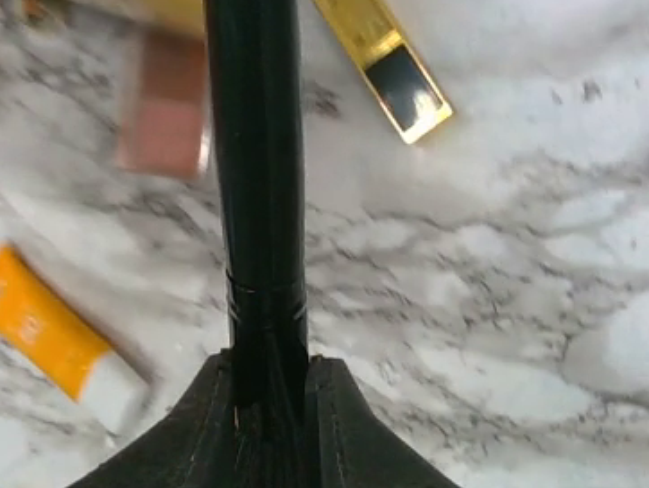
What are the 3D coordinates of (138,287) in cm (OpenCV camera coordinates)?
(-9.5, 2.3, 35.8)

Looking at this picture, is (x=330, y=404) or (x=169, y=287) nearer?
(x=330, y=404)

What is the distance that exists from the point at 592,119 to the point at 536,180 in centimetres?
3.2

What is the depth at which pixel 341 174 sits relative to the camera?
32.1 centimetres

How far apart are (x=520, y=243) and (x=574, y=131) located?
5.0 cm

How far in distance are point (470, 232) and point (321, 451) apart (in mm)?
223

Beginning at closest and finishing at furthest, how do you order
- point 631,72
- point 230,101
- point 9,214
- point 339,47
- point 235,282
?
point 230,101 < point 235,282 < point 631,72 < point 339,47 < point 9,214

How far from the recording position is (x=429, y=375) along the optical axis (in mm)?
313

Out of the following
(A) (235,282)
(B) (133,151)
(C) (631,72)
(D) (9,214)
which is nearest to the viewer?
(A) (235,282)

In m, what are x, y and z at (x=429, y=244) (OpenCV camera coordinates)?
(0.046, 0.001, 0.310)

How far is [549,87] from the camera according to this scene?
0.291 meters

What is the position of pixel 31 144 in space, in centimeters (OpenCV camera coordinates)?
(-15.6, -5.3, 37.4)

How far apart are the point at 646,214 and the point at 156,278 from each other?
8.94 inches

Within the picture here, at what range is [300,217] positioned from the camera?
0.118 metres

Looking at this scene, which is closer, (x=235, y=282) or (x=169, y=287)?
(x=235, y=282)

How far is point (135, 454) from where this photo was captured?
92mm

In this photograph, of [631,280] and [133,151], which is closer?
[631,280]

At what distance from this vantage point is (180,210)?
348 mm

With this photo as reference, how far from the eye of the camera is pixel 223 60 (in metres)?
0.100

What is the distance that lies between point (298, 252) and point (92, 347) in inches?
10.20

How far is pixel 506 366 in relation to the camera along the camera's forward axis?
302 mm

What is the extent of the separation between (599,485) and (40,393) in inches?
11.41

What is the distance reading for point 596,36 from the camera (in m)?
0.284
